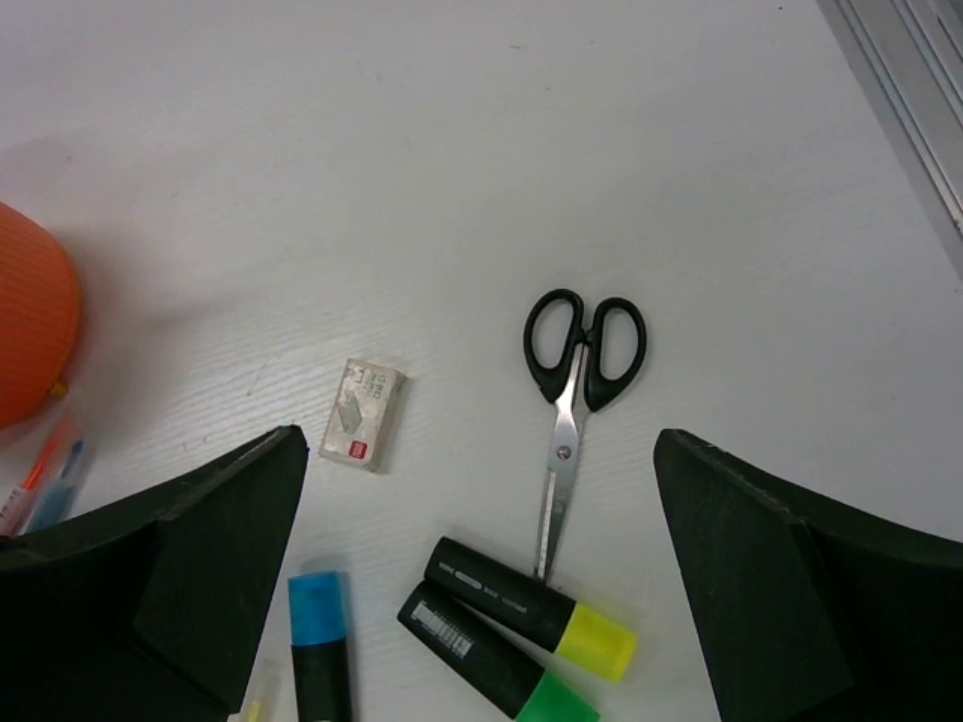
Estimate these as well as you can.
[request] What is the maximum extent of the white eraser?
[reply] 5.3 centimeters
[request] How far back from the lens is the white eraser?
[reply] 31.4 centimeters
[request] For a two-finger grasp, how wide is the white eraser?
[reply] 3.2 centimeters
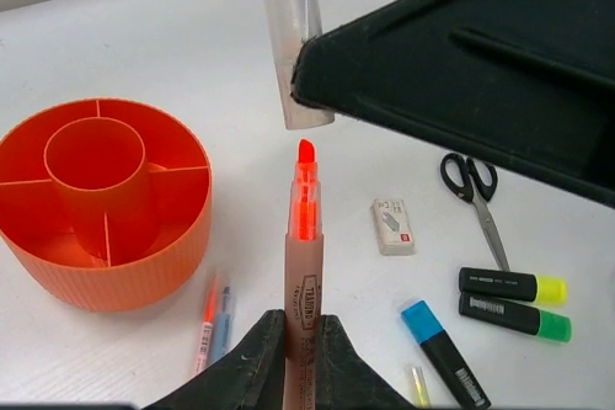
[request] How far back from the lens is the orange pen at (x=304, y=233)?
[reply] 13.0 centimeters
[request] For a two-finger grasp, how wide is the small white box?
[reply] 3.2 centimeters
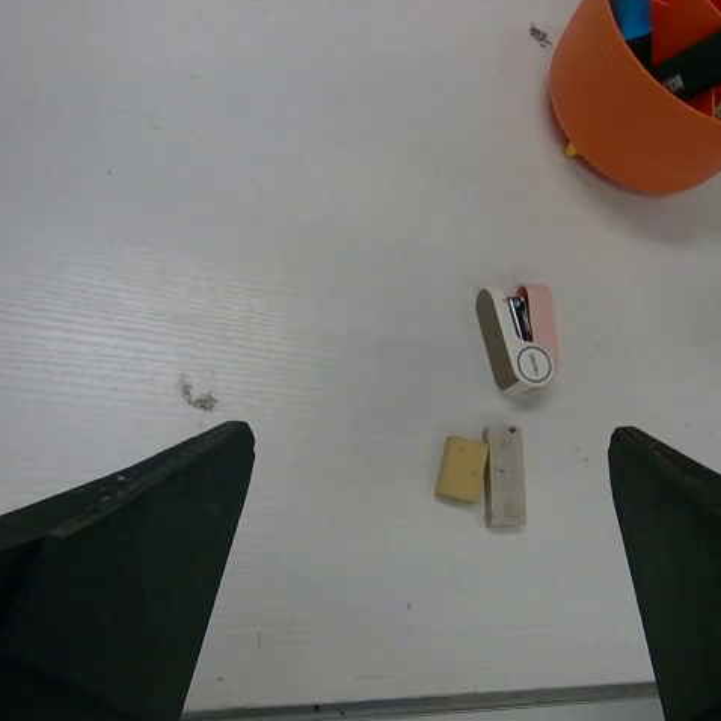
[request] How far back from the lens is the orange organiser?
[reply] 35.2 centimeters
[request] For a two-finger grasp, how wide is the small pink stapler?
[reply] 4.0 centimeters
